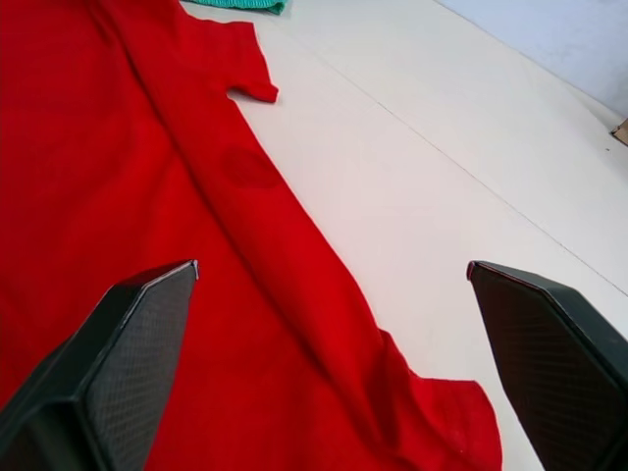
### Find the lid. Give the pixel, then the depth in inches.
No lid in view.

### Where in the image can you see the red cloth?
[147, 244]

### Say whether the spot at pixel [333, 254] sits closer to the lens than the spot at pixel [497, 330] does.
No.

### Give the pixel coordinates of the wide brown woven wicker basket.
Not in view.

### distance camera the spot at pixel [35, 254]
I need it in inches. Just the number.
6.7

